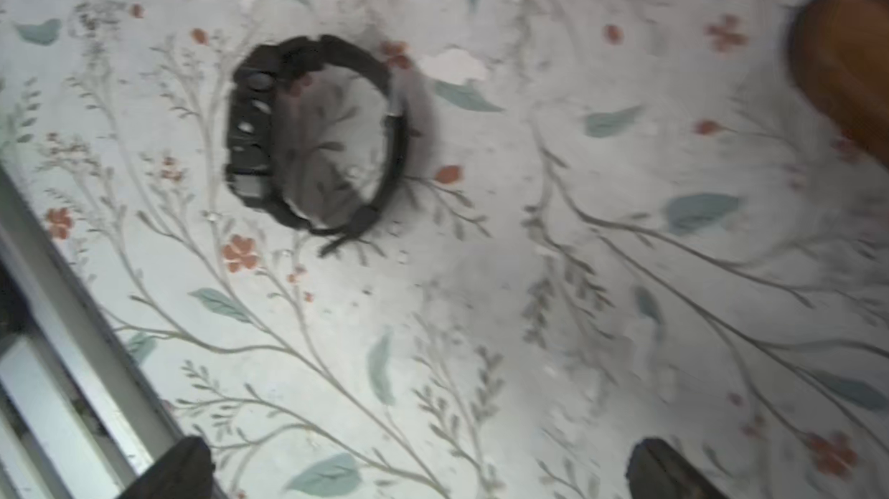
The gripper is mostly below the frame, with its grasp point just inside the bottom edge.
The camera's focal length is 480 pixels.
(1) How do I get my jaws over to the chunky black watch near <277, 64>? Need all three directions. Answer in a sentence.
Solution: The fingertips need to go 0.05 metres to the left, 0.05 metres up and 0.11 metres forward.
